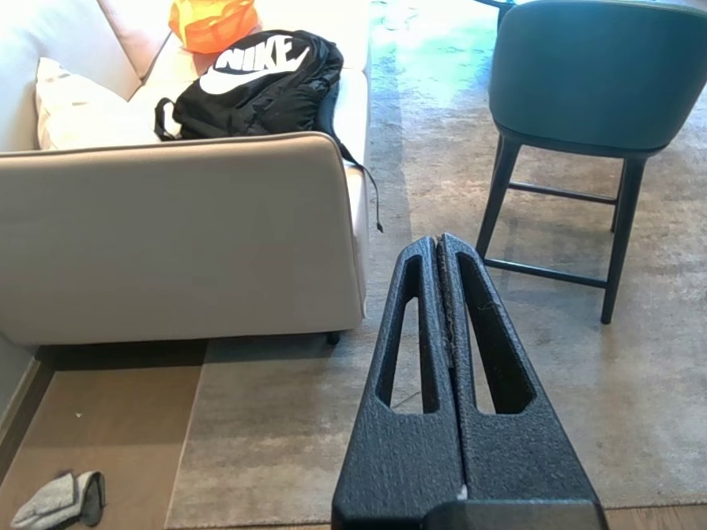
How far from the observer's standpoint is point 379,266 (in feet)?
4.924

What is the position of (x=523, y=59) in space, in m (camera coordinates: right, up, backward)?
(0.298, 0.360, -0.877)

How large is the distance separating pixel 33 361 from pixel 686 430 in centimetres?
157.3

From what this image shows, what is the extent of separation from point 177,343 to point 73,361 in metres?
0.270

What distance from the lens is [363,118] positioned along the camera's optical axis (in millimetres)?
1321

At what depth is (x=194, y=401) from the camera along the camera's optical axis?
1.269m

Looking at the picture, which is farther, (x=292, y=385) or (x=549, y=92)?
(x=292, y=385)

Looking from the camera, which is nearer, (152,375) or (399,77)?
(152,375)

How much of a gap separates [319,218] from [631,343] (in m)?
0.877

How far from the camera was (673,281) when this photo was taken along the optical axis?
1.351 metres

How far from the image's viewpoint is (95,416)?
128.4cm

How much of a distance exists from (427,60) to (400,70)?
154mm

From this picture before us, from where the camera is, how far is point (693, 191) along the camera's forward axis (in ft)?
5.191

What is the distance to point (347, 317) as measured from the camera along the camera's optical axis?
3.794 feet

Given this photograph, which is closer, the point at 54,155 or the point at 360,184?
the point at 54,155

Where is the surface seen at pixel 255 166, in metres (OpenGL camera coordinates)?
(-0.158, 0.160, -0.851)

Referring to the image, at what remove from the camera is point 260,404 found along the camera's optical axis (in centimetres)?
124.5

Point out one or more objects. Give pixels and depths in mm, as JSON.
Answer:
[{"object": "floor", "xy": [110, 418], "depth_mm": 1276}, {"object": "cloth", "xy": [56, 501], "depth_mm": 1083}, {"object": "sofa", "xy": [126, 231], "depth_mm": 966}]
